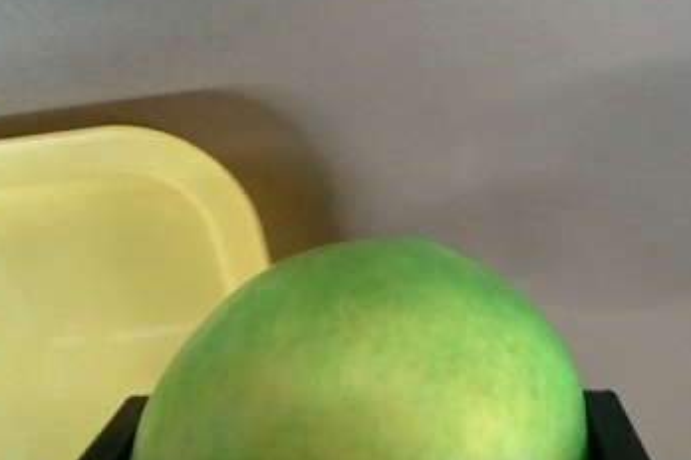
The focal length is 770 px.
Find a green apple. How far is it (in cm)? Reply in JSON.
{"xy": [364, 433], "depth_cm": 10.9}
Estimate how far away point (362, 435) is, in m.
0.109
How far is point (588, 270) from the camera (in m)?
0.253
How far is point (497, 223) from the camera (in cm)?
24.7
